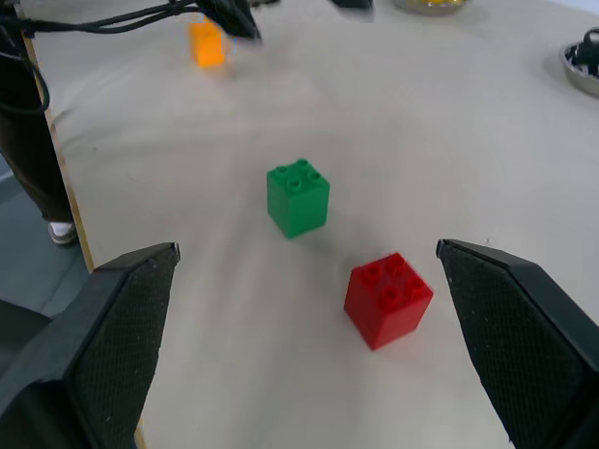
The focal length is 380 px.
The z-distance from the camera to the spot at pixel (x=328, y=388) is 190 mm.
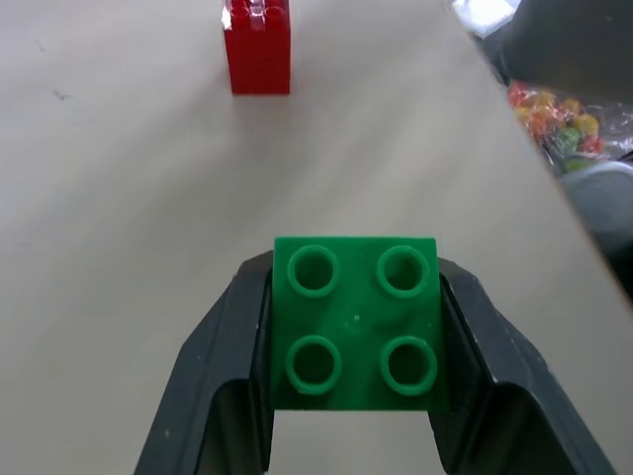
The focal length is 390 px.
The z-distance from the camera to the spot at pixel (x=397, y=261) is 76 mm.
